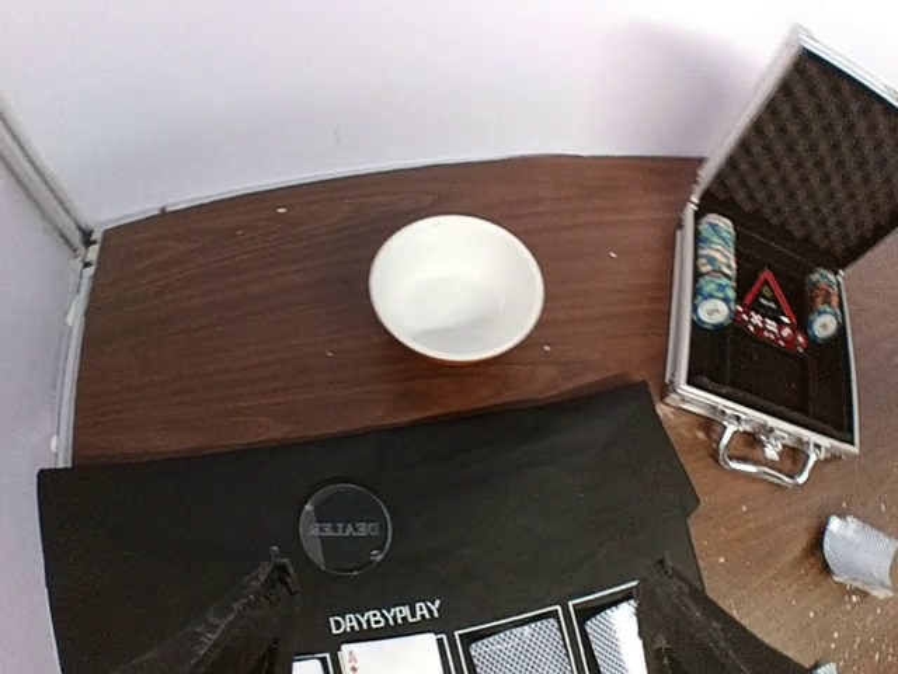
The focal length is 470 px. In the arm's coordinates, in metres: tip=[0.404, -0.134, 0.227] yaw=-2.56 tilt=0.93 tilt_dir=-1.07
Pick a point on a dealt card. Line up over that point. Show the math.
Dealt card: pixel (407, 653)
Spot straight below the gripper: (438, 586)
Error right in the image ~ -0.019 m
Error up in the image ~ -0.045 m
Image right, in the arm's axes = (cos(yaw), sin(yaw)) = (cos(-2.56), sin(-2.56)) = (-0.836, -0.549)
Image up, in the arm's axes = (-sin(yaw), cos(yaw)) = (0.549, -0.836)
Move = error right * image right + error up * image up = -0.019 * (-0.836, -0.549) + (-0.045) * (0.549, -0.836) = (-0.009, 0.048) m
Target = tip + move = (0.404, -0.134) + (-0.009, 0.048) = (0.395, -0.086) m
Distance to move = sqrt((-0.009)**2 + 0.048**2) = 0.049 m
Lined up to begin with (within 0.02 m)? 0.049 >= 0.02, so no
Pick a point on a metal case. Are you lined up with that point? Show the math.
Metal case: pixel (778, 431)
Spot straight below the gripper: (438, 586)
Error right in the image ~ 0.268 m
Error up in the image ~ 0.096 m
Image right, in the arm's axes = (cos(yaw), sin(yaw)) = (cos(-2.56), sin(-2.56)) = (-0.836, -0.549)
Image up, in the arm's axes = (-sin(yaw), cos(yaw)) = (0.549, -0.836)
Move = error right * image right + error up * image up = 0.268 * (-0.836, -0.549) + 0.096 * (0.549, -0.836) = (-0.171, -0.227) m
Target = tip + move = (0.404, -0.134) + (-0.171, -0.227) = (0.233, -0.361) m
Distance to move = sqrt((-0.171)**2 + (-0.227)**2) = 0.284 m
Lined up (within 0.02 m)? 0.284 >= 0.02, so no
